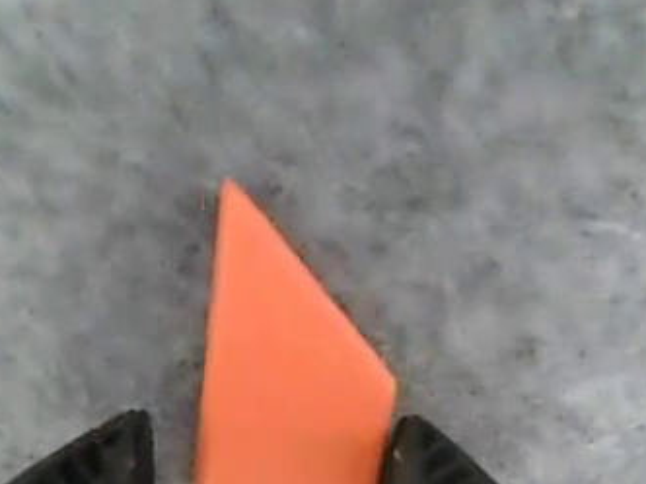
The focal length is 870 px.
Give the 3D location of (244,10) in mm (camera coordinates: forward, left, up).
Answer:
(115, 10, 30)

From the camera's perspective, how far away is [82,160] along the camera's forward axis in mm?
116

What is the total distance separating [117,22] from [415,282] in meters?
0.054

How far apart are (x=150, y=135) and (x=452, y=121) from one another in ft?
0.132

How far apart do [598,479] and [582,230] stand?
0.128 ft

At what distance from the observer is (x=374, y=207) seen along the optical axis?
123mm

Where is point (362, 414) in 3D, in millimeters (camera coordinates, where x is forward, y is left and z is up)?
(120, -6, -24)

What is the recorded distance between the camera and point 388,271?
4.92 inches

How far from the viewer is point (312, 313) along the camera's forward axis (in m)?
0.117

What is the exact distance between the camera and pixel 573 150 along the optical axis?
125 millimetres

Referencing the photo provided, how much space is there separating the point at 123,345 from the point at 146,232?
0.055ft

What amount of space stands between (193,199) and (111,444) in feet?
0.114

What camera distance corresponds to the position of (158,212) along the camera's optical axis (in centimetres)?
11.9

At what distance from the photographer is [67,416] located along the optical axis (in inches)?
4.82

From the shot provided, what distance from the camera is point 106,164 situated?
116 millimetres

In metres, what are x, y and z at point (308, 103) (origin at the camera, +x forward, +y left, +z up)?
(0.118, 0.002, 0.018)

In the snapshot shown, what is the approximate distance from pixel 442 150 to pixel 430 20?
1.7 centimetres

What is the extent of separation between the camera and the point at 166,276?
0.121 metres
